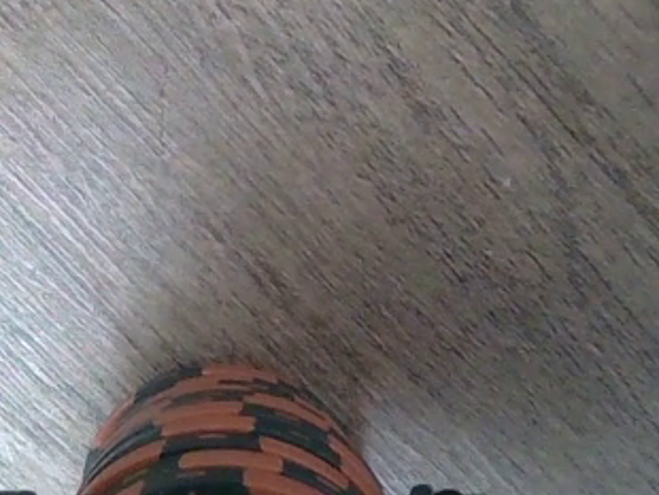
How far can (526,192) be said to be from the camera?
0.118m

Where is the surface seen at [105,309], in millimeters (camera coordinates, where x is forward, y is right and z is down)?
(117, -32, 9)

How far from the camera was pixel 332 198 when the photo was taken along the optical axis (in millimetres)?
116

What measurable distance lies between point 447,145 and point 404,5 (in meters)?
0.020

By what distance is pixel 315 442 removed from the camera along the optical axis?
95mm

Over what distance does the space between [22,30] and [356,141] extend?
49 mm

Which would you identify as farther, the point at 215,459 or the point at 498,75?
the point at 498,75

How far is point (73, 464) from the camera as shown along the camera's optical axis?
0.396ft

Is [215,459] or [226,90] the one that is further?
[226,90]

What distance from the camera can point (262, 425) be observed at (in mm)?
94

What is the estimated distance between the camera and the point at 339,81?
114 mm

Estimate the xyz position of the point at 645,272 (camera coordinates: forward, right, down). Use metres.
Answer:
(0.121, 0.043, 0.003)

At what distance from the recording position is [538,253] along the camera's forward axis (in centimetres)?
12.0

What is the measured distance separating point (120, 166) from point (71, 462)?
4.5cm

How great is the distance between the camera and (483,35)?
11.4 centimetres

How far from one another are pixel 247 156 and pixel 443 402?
0.148ft

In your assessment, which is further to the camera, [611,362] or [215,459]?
[611,362]

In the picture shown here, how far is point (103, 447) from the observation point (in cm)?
10.2

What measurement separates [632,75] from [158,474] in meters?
0.081

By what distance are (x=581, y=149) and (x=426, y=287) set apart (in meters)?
0.028

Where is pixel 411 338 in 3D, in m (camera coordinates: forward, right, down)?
(0.121, 0.011, 0.013)
